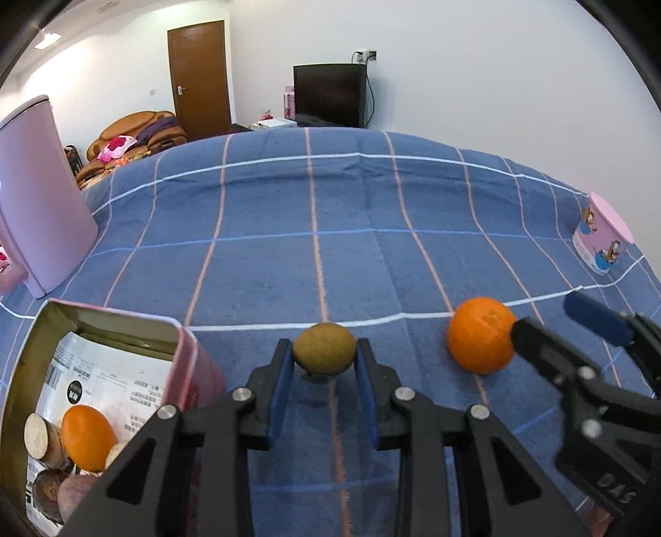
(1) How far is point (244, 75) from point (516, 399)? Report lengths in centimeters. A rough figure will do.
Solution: 387
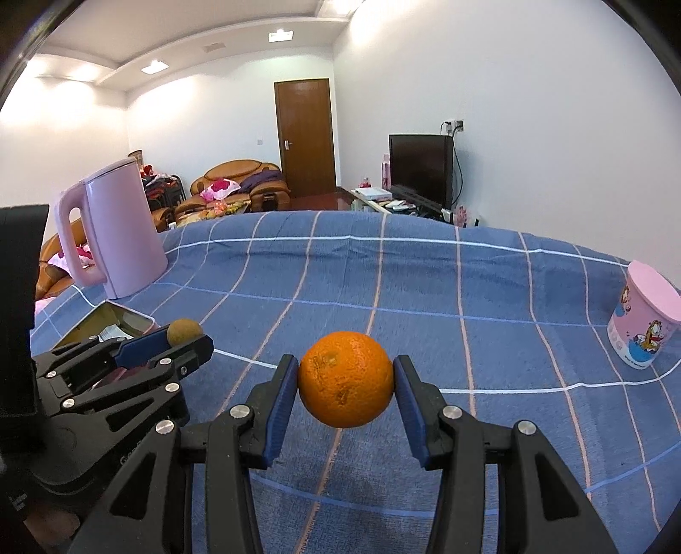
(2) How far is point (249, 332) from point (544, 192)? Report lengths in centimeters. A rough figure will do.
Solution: 122
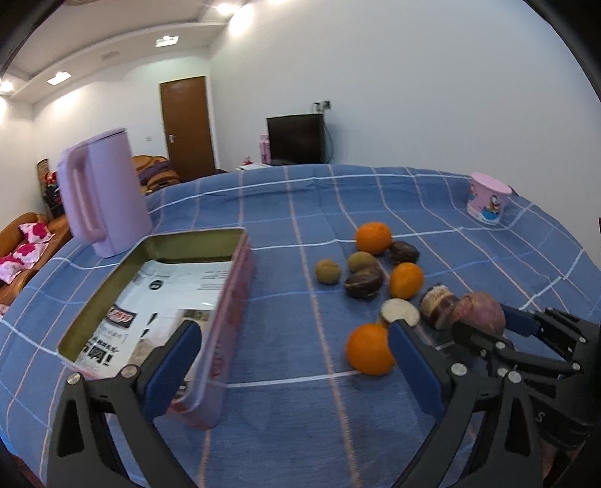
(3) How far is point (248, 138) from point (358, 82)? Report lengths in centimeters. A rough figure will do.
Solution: 190
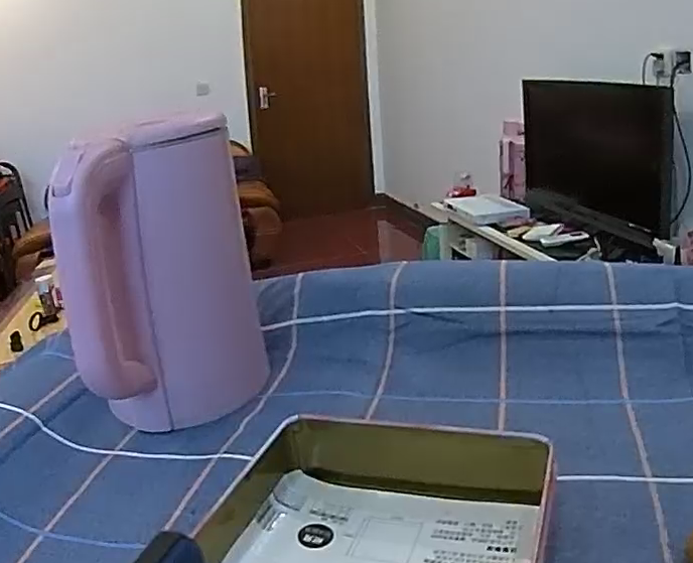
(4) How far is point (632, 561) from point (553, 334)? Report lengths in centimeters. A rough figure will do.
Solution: 22
